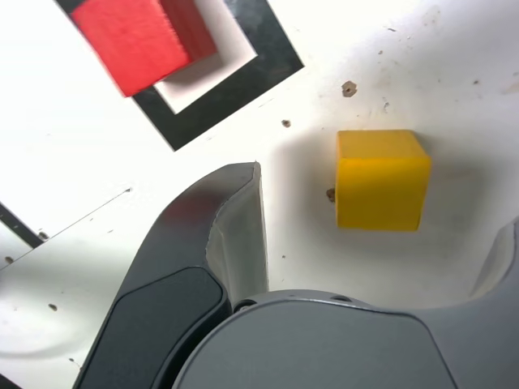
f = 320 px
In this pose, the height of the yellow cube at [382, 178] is 0.049 meters.
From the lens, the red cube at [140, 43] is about 0.136 meters away.
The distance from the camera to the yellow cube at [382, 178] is 0.139 meters.
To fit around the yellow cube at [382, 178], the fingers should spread 0.038 meters.
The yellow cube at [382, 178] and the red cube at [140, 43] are 0.121 meters apart.
